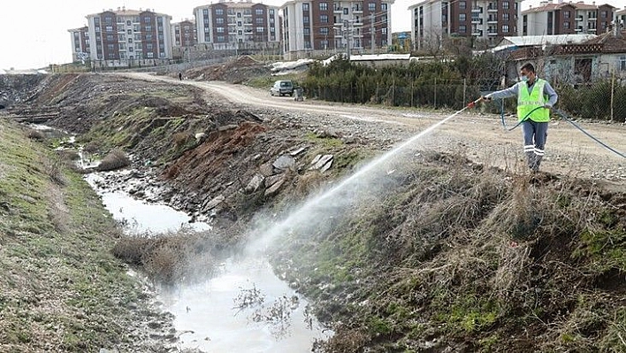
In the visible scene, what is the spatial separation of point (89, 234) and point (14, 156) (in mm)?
10055

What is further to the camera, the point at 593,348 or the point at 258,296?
the point at 258,296

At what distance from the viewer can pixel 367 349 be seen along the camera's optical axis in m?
9.28

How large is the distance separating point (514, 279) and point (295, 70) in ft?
210

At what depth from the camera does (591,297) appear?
7656 mm

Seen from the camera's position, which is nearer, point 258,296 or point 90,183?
point 258,296

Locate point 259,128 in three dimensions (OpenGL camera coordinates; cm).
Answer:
(-212, 189, -2383)

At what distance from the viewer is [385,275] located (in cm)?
1082

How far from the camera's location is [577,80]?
95.0ft

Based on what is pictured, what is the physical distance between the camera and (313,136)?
67.7 feet

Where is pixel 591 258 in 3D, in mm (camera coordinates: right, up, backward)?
(3820, -1126, -8234)

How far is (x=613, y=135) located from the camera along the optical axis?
635 inches

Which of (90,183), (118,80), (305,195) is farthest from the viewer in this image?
(118,80)

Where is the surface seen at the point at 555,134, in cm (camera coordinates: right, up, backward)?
(677, 118, -1678)

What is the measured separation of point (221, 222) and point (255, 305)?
5.82 meters

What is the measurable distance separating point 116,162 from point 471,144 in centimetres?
1833

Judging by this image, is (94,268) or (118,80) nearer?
(94,268)

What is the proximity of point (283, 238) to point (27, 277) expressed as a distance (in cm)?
586

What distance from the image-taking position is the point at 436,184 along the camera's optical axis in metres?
11.9

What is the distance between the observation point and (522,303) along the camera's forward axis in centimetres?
830

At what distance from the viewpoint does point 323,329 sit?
10461 mm

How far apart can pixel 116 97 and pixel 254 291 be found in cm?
3879

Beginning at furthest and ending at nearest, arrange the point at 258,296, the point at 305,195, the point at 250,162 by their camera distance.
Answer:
the point at 250,162 > the point at 305,195 > the point at 258,296
